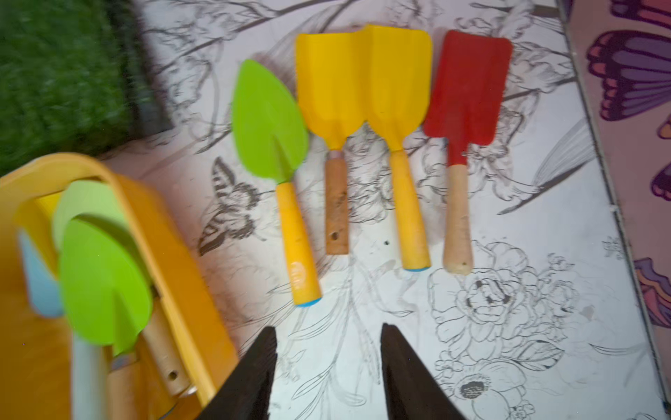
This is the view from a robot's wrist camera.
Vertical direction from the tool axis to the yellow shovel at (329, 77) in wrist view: Up
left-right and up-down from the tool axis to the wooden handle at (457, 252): Right: 100 millimetres, down: 26 millimetres
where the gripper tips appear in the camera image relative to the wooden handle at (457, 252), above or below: Below
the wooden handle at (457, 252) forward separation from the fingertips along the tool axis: 90 millimetres
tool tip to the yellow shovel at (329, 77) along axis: 189 millimetres
